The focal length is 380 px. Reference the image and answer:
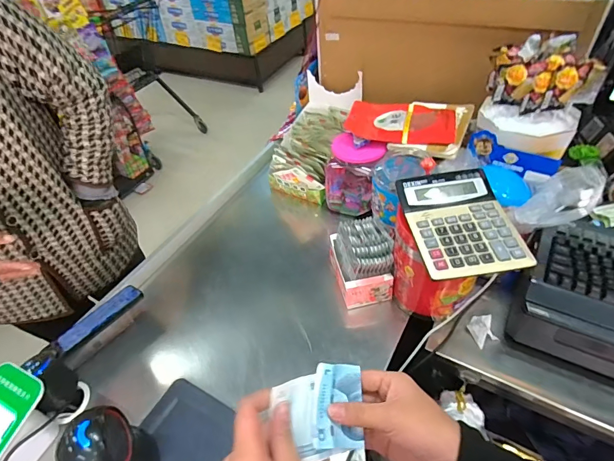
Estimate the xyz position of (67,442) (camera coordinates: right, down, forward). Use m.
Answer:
(-0.298, 0.264, 0.464)

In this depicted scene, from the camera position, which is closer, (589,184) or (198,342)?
(589,184)

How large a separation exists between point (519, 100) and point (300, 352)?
594mm

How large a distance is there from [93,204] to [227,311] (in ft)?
1.308

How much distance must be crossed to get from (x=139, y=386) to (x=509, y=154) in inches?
32.00

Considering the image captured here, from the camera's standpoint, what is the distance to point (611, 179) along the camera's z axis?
716 mm

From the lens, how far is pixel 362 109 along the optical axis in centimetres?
90.0

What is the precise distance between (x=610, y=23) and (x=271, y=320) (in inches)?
34.21

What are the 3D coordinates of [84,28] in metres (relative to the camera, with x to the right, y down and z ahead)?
(-1.079, -0.978, 1.838)

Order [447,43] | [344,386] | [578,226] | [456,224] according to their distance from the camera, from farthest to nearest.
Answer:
[447,43] > [578,226] > [456,224] > [344,386]

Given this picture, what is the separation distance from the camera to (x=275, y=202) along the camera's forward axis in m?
1.043

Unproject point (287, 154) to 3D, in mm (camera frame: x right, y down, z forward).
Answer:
(-48, -182, 925)

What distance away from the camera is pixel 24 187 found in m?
0.742

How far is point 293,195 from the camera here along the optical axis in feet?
3.237

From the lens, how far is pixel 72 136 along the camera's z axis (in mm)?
794

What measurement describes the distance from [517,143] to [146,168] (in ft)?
7.433

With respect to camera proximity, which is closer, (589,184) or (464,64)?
(589,184)

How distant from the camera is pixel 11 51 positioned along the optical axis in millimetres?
649

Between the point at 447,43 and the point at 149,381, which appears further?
the point at 447,43

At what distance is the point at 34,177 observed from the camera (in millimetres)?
747

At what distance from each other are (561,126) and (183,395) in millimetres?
818

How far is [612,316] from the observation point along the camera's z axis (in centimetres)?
57.1

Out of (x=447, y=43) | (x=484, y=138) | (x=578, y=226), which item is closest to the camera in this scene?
(x=578, y=226)
